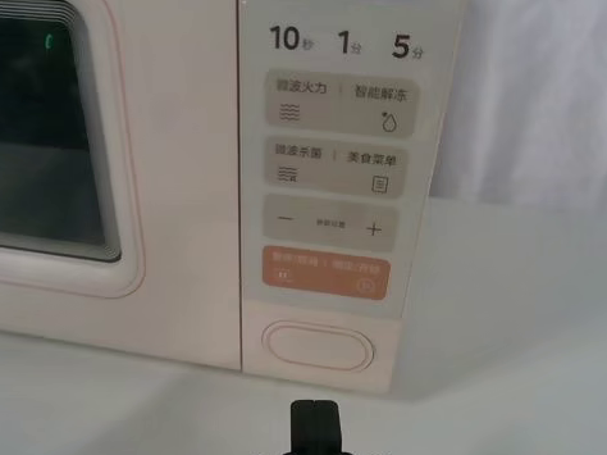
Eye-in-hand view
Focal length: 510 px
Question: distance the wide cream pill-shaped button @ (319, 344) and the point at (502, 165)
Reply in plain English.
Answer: My estimate is 399 millimetres.

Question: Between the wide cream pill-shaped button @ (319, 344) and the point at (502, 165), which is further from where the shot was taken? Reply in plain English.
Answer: the point at (502, 165)

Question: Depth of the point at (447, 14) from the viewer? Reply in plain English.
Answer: 176 millimetres or so.

